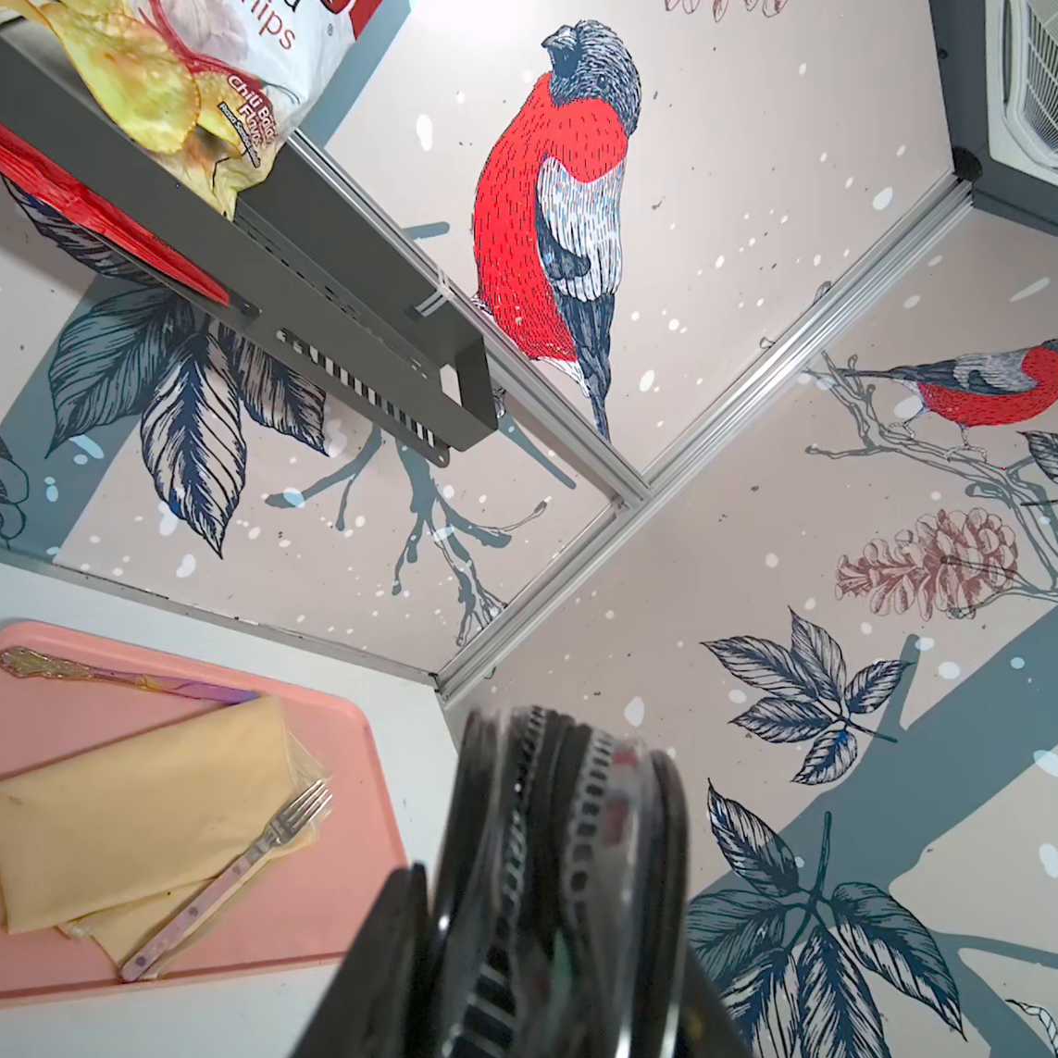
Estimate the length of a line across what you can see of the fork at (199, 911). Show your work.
Physical size ≈ 21.5 cm
Edges: (128, 981), (327, 786)
Size in the image = √((327 − 128)² + (981 − 786)²) = 279 px
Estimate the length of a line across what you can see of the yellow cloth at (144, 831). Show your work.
Physical size ≈ 12.2 cm
Edges: (116, 742), (168, 904)
Size in the image = √((168 − 116)² + (904 − 742)²) = 170 px
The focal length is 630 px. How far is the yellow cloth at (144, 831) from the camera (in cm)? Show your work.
Distance = focal length × physical size ÷ size in the image = 630 × 12.2 ÷ 170 = 45.2 cm
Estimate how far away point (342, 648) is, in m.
0.867
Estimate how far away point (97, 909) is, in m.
0.407
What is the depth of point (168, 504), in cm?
63.1
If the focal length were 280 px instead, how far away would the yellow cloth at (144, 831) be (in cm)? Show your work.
Distance = focal length × physical size ÷ size in the image = 280 × 12.2 ÷ 170 = 20.1 cm
